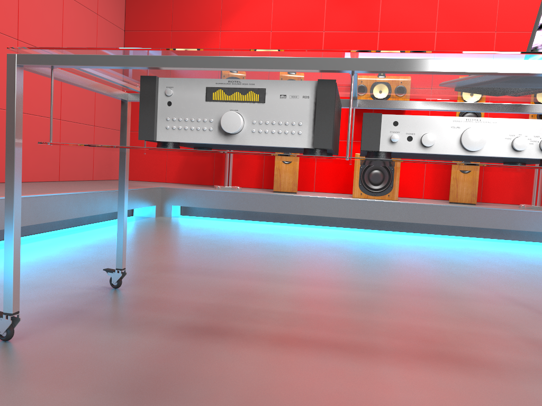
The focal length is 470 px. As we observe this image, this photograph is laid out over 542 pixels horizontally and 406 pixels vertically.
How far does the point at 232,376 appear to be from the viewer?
1.00 m

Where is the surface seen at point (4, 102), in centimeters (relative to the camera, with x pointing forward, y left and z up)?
(320, 182, 69)

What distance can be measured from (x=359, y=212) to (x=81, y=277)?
2330 millimetres

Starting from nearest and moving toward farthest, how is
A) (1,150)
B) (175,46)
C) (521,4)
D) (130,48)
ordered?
(130,48)
(1,150)
(521,4)
(175,46)

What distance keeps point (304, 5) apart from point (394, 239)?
2.42 meters

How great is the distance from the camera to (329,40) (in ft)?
14.3

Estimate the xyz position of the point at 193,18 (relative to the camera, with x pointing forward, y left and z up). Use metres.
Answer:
(4.58, 0.75, 1.80)

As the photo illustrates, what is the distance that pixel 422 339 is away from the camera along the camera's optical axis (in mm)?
1297

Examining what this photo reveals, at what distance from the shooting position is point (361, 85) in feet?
4.17

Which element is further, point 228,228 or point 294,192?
point 294,192

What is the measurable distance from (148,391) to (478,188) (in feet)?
12.9

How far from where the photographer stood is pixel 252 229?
342cm

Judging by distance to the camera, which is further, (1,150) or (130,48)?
(1,150)

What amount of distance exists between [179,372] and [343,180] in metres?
3.57

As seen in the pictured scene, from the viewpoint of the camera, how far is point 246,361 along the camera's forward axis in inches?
42.7

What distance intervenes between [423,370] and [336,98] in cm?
66

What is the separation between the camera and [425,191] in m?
4.29

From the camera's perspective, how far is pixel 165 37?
15.2 ft

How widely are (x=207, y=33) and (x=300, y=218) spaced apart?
6.83 feet

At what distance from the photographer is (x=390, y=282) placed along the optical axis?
6.49 ft

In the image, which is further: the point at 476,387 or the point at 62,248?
the point at 62,248

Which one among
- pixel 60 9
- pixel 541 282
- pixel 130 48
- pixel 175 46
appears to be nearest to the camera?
pixel 130 48

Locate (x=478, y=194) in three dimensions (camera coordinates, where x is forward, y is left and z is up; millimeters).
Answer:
(4208, -1862, 74)
